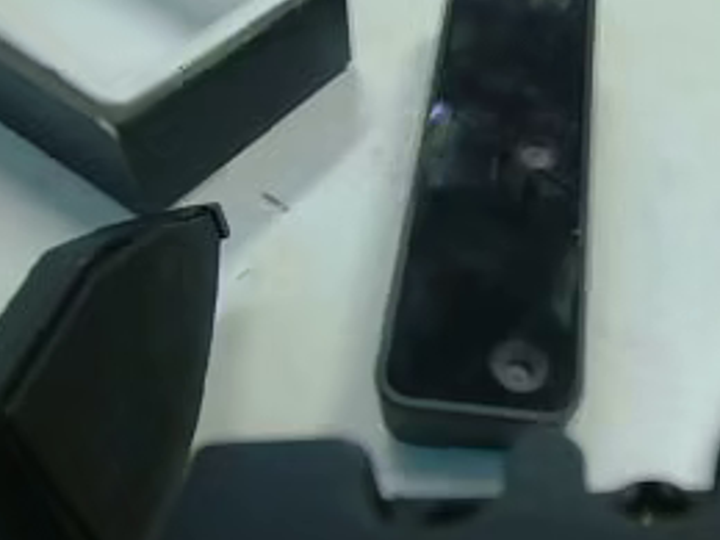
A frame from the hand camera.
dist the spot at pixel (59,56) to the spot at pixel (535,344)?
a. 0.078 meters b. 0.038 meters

a

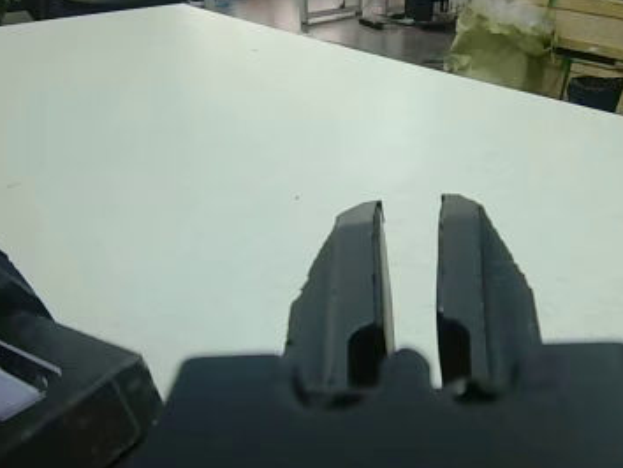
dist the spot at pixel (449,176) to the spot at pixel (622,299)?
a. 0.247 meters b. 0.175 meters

b

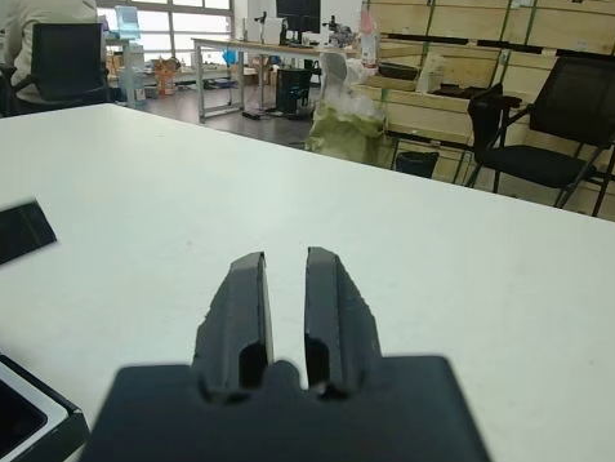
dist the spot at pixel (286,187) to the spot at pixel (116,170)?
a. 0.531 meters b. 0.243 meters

b

